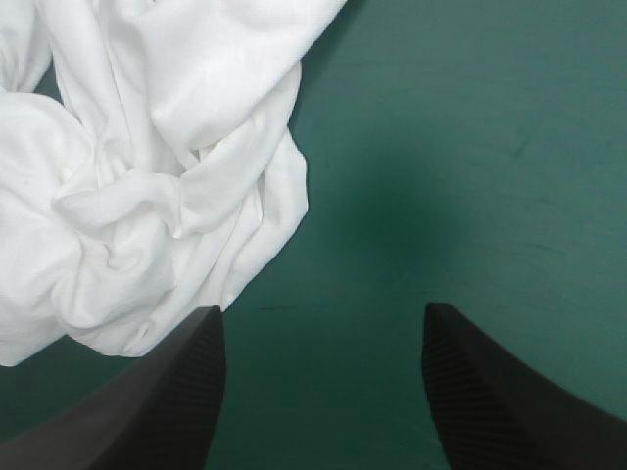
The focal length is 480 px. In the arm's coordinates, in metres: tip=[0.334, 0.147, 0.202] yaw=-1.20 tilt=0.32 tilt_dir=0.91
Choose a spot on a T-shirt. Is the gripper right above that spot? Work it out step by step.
T-shirt: pixel (148, 176)
Going straight down, the gripper lands at: (354, 255)
Error right in the picture ~ -0.092 m
Error up in the picture ~ 0.038 m
Picture right, in the arm's axes = (cos(yaw), sin(yaw)) = (cos(-1.20), sin(-1.20)) = (0.362, -0.932)
Picture up, in the arm's axes = (-sin(yaw), cos(yaw)) = (0.932, 0.362)
Move = error right * picture right + error up * picture up = -0.092 * (0.362, -0.932) + 0.038 * (0.932, 0.362) = (0.002, 0.100) m
New position = tip + move = (0.334, 0.147) + (0.002, 0.100) = (0.336, 0.247) m
Distance to move = sqrt(0.002**2 + 0.100**2) = 0.100 m
Lined up (within 0.02 m)? 0.100 >= 0.02, so no
